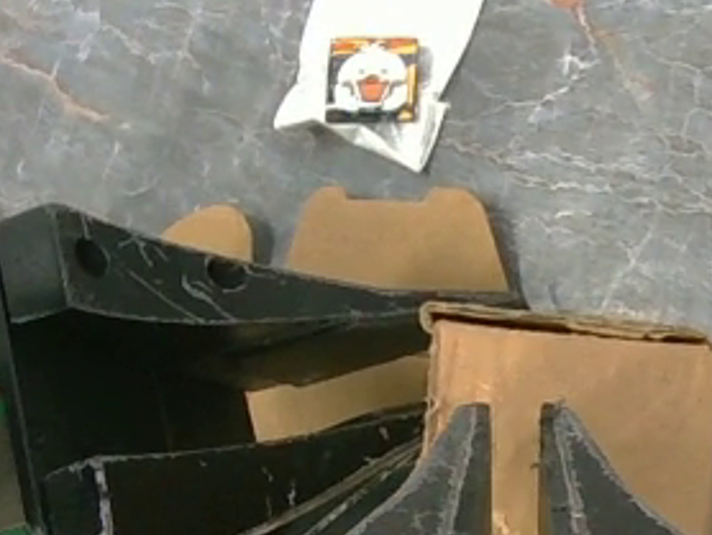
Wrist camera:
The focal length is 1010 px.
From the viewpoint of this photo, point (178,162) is 34.4cm away.
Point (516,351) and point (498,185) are 12.5cm apart.
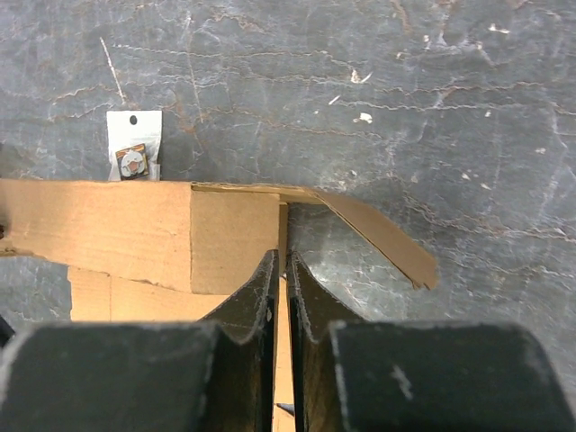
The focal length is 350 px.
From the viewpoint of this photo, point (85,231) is 18.8cm away.
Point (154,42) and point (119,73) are 4.6cm apart.
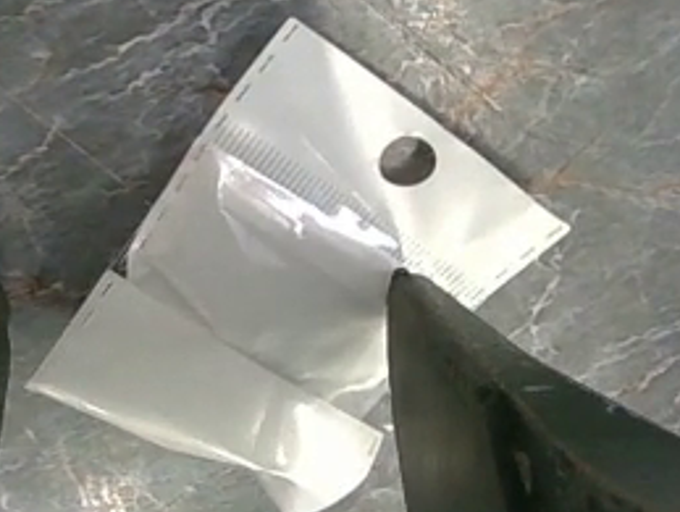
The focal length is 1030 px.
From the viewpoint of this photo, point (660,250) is 16.6cm away.
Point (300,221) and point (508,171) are 3.1cm apart.
